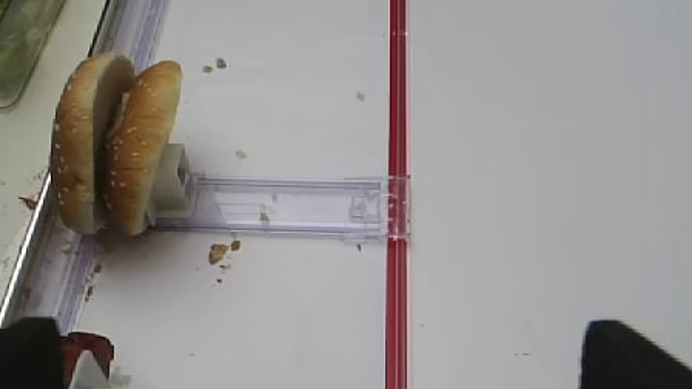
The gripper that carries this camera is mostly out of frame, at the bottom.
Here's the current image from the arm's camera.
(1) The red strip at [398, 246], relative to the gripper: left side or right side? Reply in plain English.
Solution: Aligning the TCP with the red strip at [398, 246] requires a shift to the right.
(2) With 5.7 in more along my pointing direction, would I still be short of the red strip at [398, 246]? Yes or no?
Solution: yes
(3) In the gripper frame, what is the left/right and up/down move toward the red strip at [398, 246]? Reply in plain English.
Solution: The sideways and vertical offset from the gripper's axis to the red strip at [398, 246] is 1.6 in to the right and 4.1 in down.
